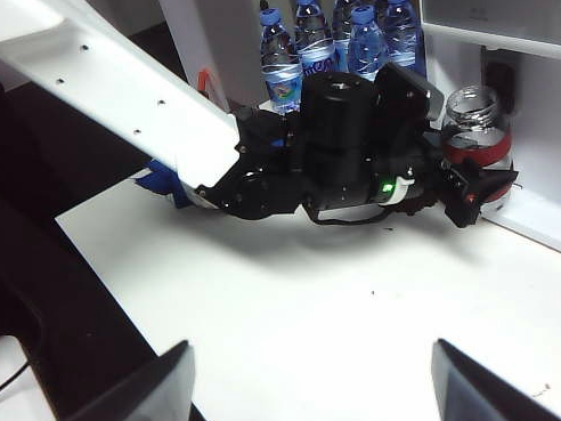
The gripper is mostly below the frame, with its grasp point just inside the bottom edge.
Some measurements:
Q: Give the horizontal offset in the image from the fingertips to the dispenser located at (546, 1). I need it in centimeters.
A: right by 18.2 centimeters
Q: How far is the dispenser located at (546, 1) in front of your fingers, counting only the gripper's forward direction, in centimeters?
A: about 35.3 centimeters
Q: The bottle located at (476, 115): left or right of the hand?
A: right
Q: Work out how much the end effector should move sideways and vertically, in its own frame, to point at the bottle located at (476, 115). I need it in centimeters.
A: right by 15.8 centimeters, down by 8.7 centimeters
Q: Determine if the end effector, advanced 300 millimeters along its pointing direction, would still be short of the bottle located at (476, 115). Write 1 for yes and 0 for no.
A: 1
